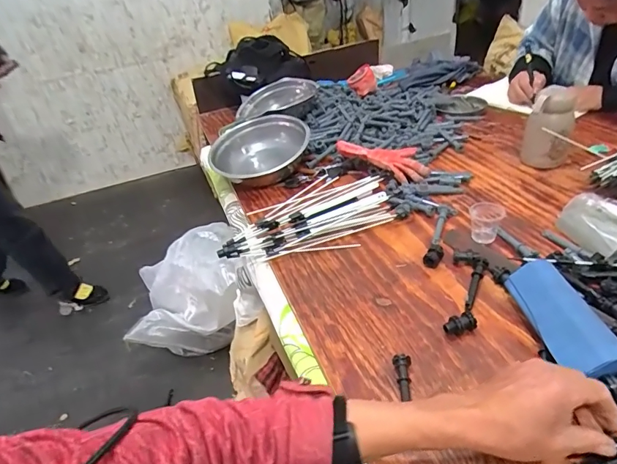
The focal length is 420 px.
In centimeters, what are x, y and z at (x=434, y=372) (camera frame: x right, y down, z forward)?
(14.8, 16.5, 49.2)

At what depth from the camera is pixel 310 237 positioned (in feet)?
2.360

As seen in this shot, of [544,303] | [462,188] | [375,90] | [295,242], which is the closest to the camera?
[544,303]

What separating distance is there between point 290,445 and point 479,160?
30.42 inches

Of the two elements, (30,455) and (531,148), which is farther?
(531,148)

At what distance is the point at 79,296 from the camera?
2056mm

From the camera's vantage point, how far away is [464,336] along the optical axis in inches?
20.62

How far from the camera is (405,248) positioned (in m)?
0.696

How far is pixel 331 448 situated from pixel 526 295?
0.324 m

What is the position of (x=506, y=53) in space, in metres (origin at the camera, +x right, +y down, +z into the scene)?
(1.117, -1.009, 2.420)

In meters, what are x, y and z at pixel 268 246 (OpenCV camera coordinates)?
(-0.069, 0.025, 0.719)

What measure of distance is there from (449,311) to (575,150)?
21.70 inches

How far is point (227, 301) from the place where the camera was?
4.503 feet

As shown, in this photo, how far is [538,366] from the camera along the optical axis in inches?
14.45

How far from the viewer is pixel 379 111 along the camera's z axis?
1.091 meters

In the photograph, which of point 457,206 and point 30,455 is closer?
point 30,455

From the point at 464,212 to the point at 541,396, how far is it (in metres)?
0.463

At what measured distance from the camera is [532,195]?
0.792 m

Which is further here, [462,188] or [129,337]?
[129,337]

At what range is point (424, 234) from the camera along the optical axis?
2.339 feet

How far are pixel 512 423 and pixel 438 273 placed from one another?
1.015ft

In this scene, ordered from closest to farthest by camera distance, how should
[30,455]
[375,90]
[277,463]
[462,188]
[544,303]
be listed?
[30,455] < [277,463] < [544,303] < [462,188] < [375,90]

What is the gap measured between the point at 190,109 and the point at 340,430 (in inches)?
93.92
